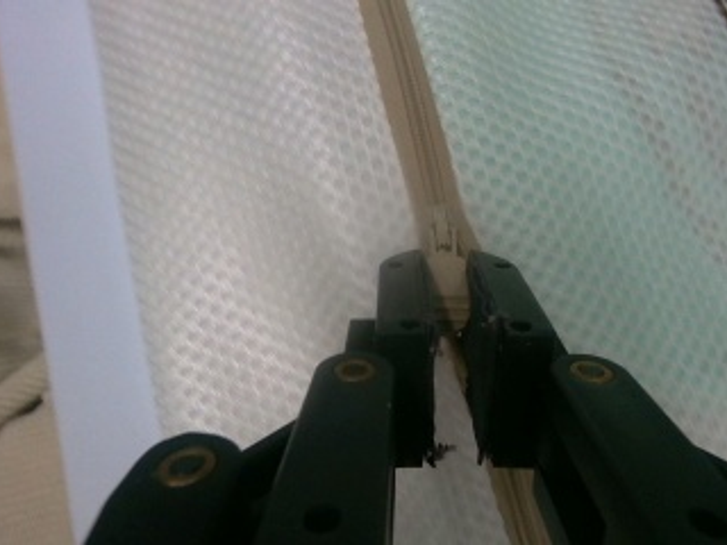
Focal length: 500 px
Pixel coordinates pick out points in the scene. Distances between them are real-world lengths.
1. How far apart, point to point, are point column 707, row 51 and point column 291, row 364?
approximately 6.0 inches
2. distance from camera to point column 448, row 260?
approximately 3.9 inches
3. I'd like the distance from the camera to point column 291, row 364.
approximately 5.0 inches
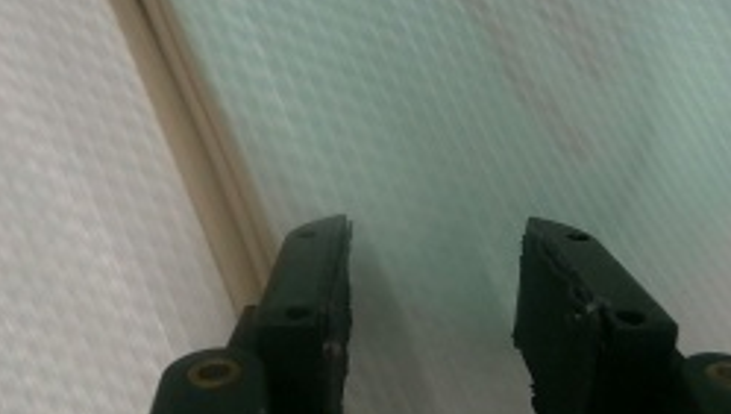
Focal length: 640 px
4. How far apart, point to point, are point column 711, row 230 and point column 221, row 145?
approximately 4.4 inches
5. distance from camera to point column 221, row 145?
approximately 5.4 inches
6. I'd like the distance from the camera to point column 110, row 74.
approximately 5.5 inches
